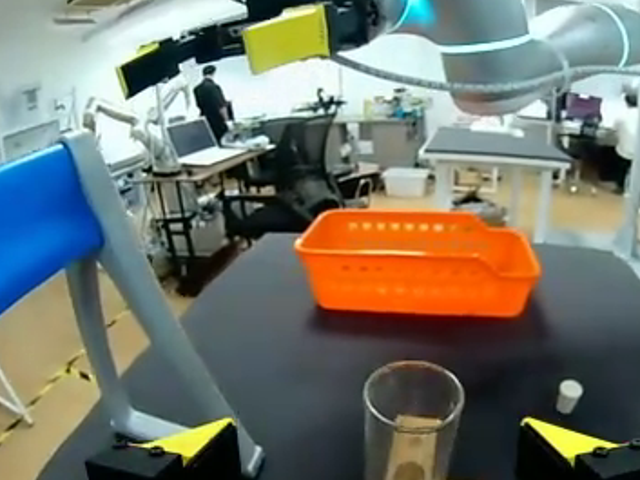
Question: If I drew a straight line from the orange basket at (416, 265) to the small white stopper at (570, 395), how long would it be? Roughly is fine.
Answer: 217mm

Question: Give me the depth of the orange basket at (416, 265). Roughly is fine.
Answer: 418mm

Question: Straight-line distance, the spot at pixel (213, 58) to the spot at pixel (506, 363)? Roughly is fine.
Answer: 389mm

